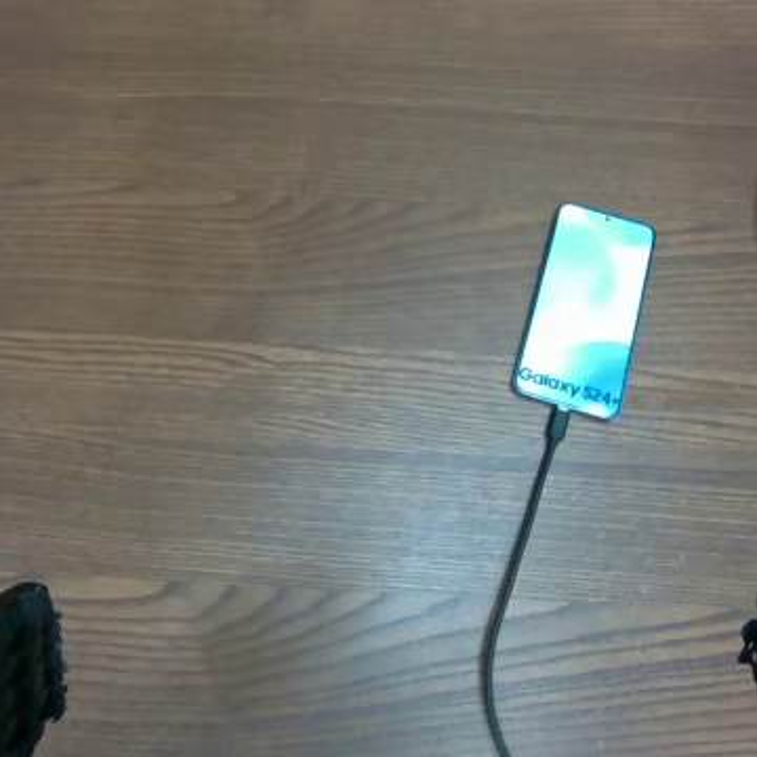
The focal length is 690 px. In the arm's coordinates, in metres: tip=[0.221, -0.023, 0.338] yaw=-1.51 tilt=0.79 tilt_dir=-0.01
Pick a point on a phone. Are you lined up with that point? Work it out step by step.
Phone: at (570, 371)
Going straight down, the gripper lands at: (345, 616)
Gap right in the picture ≈ 0.150 m
Gap up in the picture ≈ 0.163 m
Picture right, in the arm's axes = (cos(yaw), sin(yaw)) = (cos(-1.51), sin(-1.51)) = (0.061, -0.998)
Picture up, in the arm's axes = (-sin(yaw), cos(yaw)) = (0.998, 0.061)
Move = gap right · picture right + gap up · picture up = 0.150 · (0.061, -0.998) + 0.163 · (0.998, 0.061) = (0.172, -0.140) m
New position = tip + move = (0.221, -0.023) + (0.172, -0.140) = (0.393, -0.163) m
Distance to move = √(0.172² + (-0.140)²) = 0.222 m
Lined up (within 0.02 m)? 0.222 ≥ 0.02, so no
